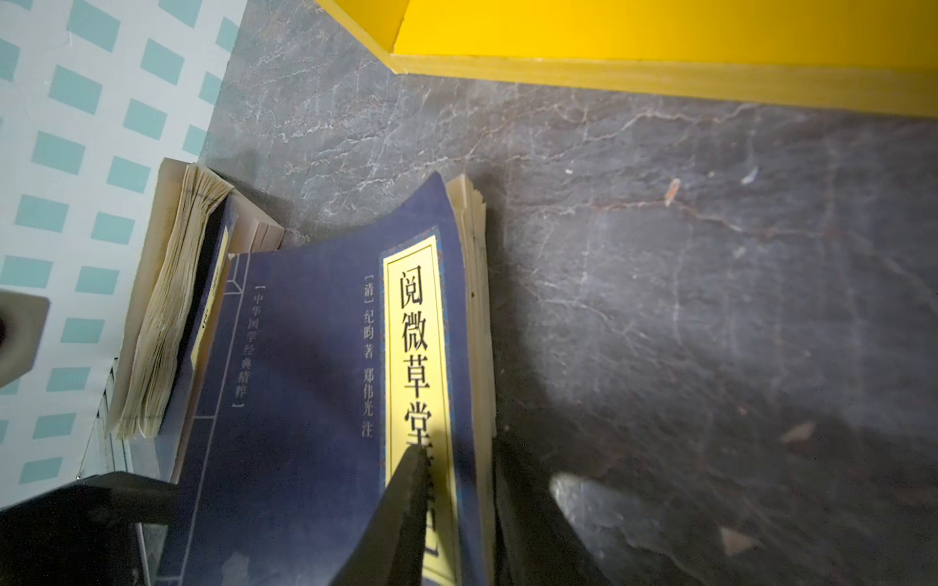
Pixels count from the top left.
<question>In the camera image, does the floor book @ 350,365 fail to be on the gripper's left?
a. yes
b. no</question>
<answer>b</answer>
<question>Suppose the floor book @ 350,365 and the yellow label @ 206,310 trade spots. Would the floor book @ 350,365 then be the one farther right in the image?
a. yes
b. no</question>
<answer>b</answer>
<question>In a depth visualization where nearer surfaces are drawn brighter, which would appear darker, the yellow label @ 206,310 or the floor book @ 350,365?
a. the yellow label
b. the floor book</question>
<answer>a</answer>
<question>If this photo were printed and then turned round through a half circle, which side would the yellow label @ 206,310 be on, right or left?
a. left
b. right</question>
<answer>b</answer>
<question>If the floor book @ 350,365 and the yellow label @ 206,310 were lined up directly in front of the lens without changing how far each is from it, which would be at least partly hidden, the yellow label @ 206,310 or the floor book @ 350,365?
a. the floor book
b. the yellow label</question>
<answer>b</answer>
